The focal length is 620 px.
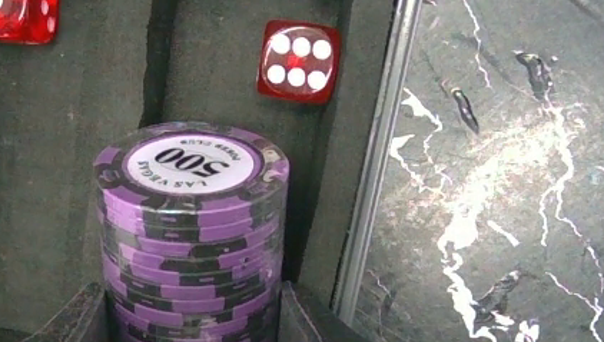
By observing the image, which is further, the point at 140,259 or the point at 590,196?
the point at 590,196

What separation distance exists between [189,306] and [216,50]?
7.2 cm

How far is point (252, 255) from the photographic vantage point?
11.9 centimetres

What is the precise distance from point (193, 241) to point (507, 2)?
125mm

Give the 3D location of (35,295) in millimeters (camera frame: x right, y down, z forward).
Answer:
(-77, 36, 169)

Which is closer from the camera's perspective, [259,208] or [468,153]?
[259,208]

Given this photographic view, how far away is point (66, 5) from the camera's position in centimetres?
15.7

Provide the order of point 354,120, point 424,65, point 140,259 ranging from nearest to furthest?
1. point 140,259
2. point 354,120
3. point 424,65

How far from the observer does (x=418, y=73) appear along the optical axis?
7.58 inches

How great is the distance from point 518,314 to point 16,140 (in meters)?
0.160

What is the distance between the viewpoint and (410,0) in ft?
0.454

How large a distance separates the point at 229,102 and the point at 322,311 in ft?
0.211

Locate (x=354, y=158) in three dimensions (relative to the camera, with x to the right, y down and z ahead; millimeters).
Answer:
(11, -3, 145)

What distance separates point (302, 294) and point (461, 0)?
0.102 meters

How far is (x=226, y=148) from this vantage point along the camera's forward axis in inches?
5.02

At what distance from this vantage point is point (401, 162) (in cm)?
19.6

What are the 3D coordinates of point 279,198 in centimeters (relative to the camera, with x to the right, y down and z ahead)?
(-0.5, 0.5, 12.1)

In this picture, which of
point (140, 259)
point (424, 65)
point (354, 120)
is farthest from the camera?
point (424, 65)

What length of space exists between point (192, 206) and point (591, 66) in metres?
0.135

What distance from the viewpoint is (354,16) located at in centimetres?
14.0

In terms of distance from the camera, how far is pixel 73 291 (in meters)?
0.169

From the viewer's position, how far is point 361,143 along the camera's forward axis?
0.145 meters

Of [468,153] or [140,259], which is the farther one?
[468,153]
